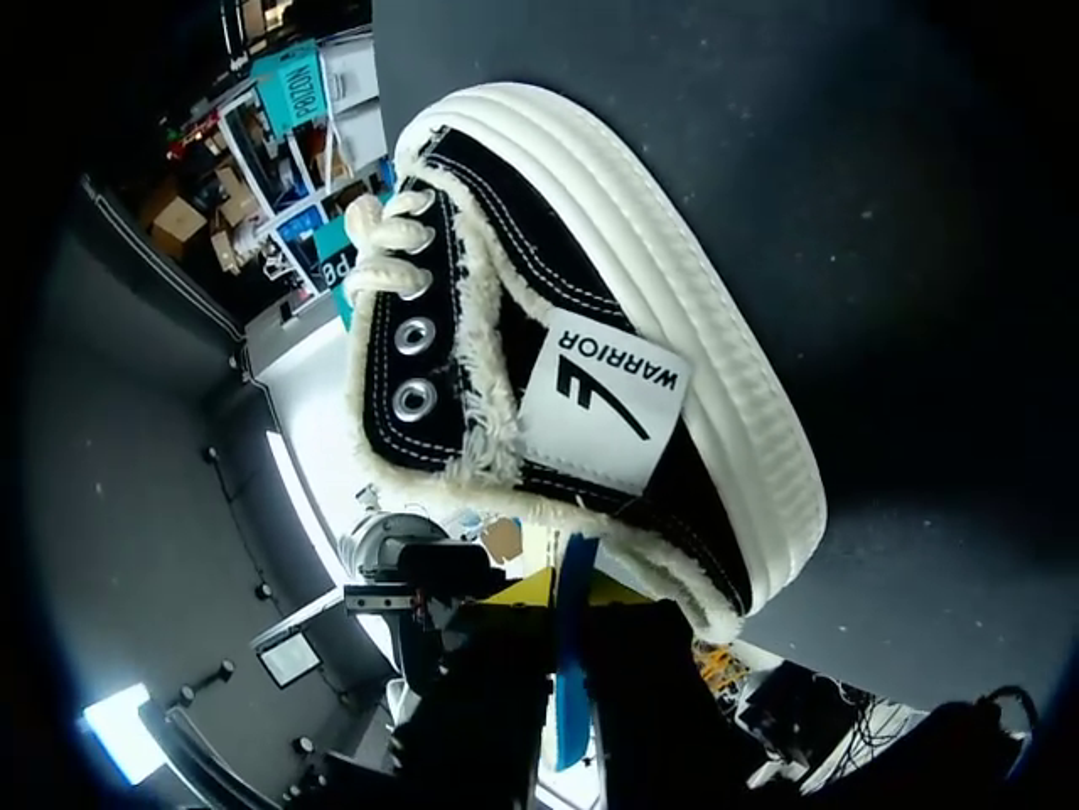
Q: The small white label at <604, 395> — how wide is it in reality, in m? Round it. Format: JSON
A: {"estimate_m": 0.04}
